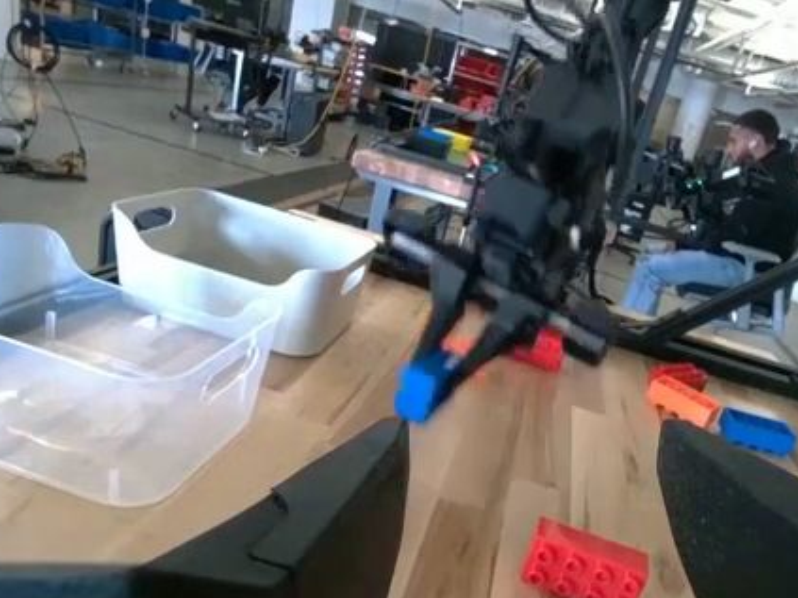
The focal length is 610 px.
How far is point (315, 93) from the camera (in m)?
4.350
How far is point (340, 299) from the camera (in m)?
0.514
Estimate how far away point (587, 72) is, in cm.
37.7
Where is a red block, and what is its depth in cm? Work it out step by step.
Position in the image: (583, 566)
Opposite edges: (531, 549), (641, 587)
Size in the image = √((641 - 531)² + (587 - 549)²) = 116 px
Real size ≈ 6.2 cm
Distance = focal length × real size / size in the image = 610 × 6.2 / 116 = 32.6 cm
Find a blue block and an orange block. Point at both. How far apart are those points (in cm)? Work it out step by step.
Blue block: at (759, 432), depth ≈ 56.7 cm
Orange block: at (683, 402), depth ≈ 59.0 cm
Difference in the image plane ≈ 6.9 cm
Depth difference = 59.0 - 56.7 = 2.3 cm
Distance = √(difference in the image plane² + depth difference²) = √(6.9² + 2.3²) = 7.3 cm
